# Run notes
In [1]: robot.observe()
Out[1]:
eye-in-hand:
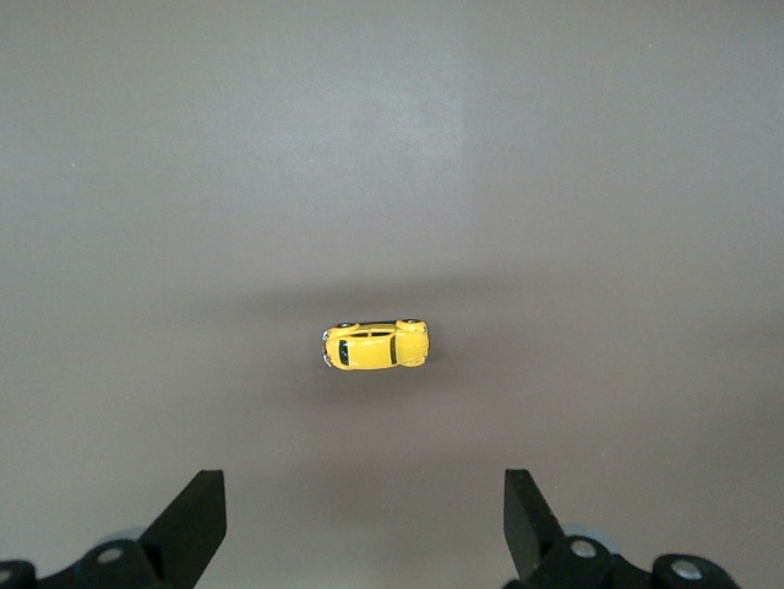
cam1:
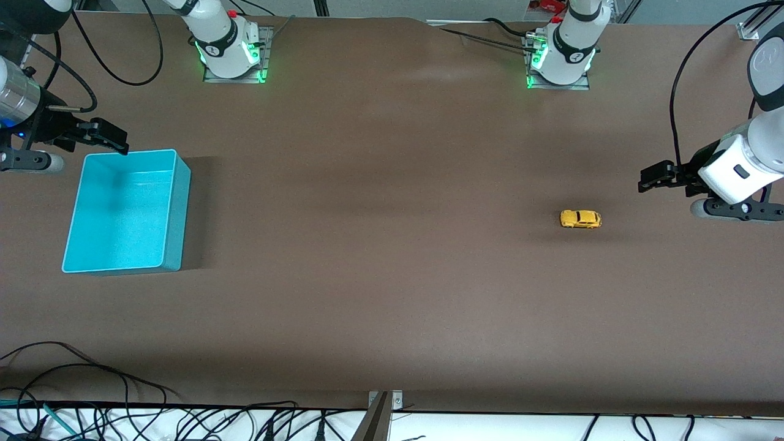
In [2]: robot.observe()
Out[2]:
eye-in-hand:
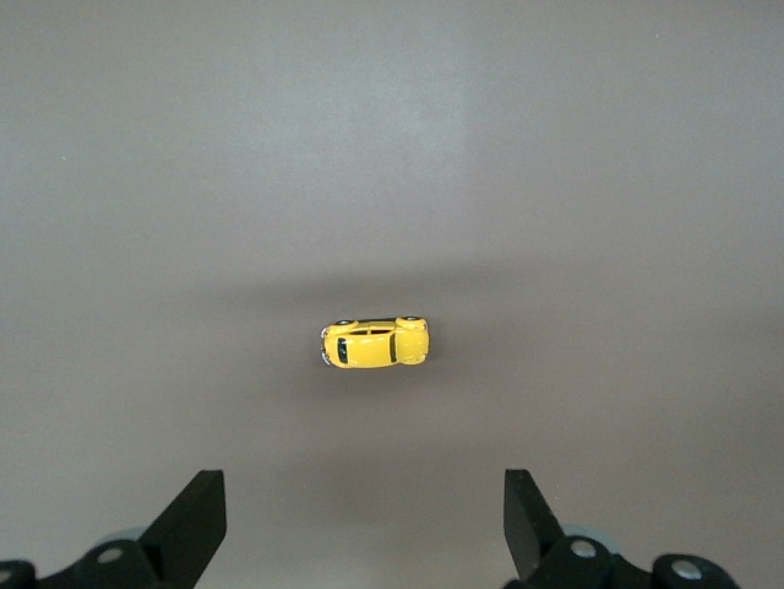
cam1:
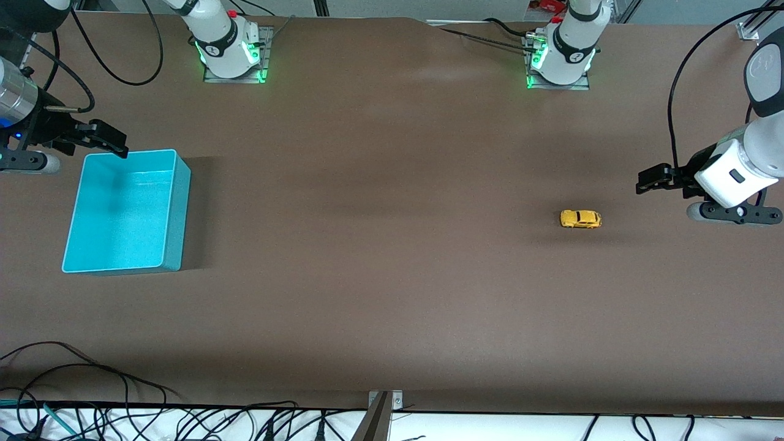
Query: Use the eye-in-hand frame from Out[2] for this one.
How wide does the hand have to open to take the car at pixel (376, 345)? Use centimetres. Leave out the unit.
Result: 4.7
